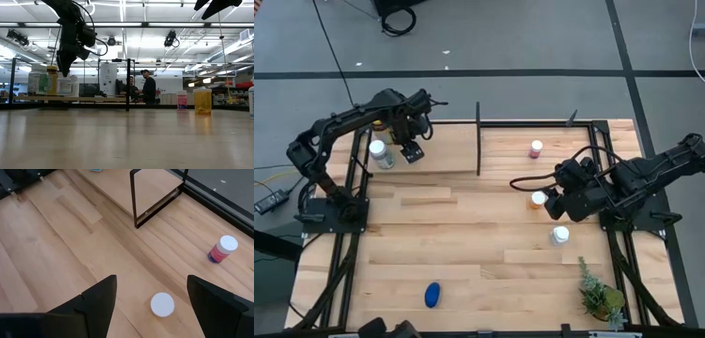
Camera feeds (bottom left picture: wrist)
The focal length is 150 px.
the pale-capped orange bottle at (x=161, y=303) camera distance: 0.29 m
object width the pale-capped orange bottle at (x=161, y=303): 0.04 m
